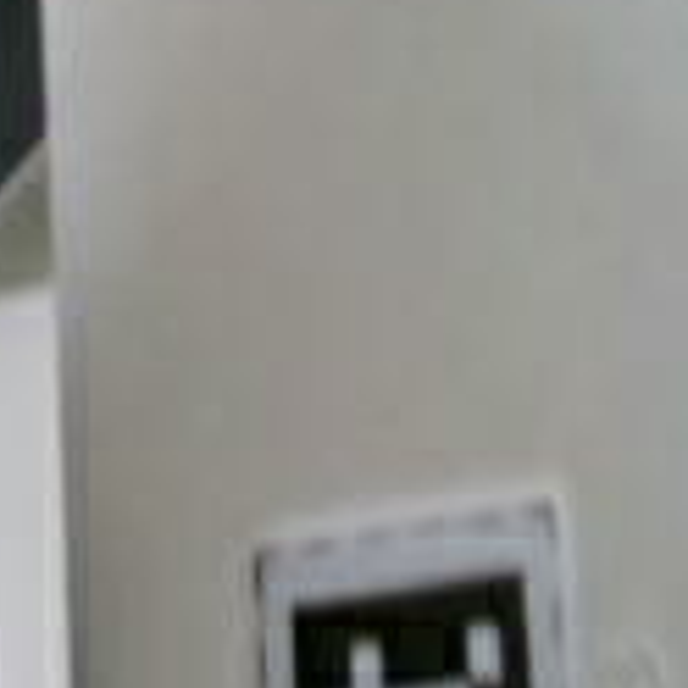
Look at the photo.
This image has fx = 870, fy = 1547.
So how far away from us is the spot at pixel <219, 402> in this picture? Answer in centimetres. The camera is 7.7 cm from the spot at pixel <219, 402>.
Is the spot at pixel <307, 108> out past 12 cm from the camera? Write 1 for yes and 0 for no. 0
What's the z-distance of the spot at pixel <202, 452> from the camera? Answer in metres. 0.077 m or so.
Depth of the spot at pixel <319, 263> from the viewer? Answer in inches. Roughly 3.0 in.
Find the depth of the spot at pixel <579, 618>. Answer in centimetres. Estimated at 7.5 cm.
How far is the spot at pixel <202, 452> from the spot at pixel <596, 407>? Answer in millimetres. It's about 34 mm.
